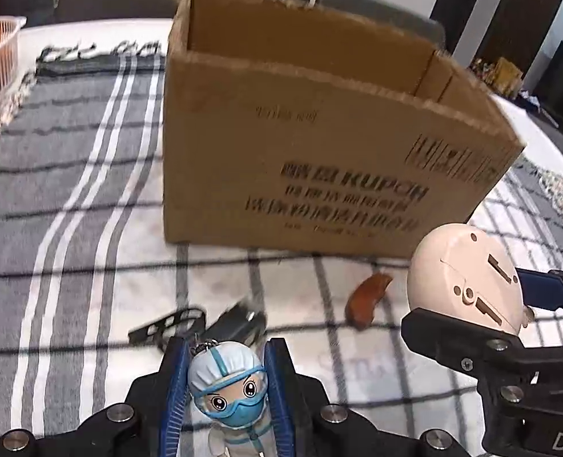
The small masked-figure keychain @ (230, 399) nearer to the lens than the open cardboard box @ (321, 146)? yes
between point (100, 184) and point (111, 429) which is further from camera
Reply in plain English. Farther: point (100, 184)
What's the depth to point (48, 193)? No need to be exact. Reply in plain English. 252 millimeters.
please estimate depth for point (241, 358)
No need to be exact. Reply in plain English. 103 millimeters.
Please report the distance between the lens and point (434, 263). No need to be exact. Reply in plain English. Somewhere near 140 millimeters.
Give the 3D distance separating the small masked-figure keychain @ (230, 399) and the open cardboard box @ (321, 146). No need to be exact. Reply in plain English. Approximately 138 millimeters.
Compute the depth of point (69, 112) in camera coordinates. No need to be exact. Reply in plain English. It's about 325 millimeters away.
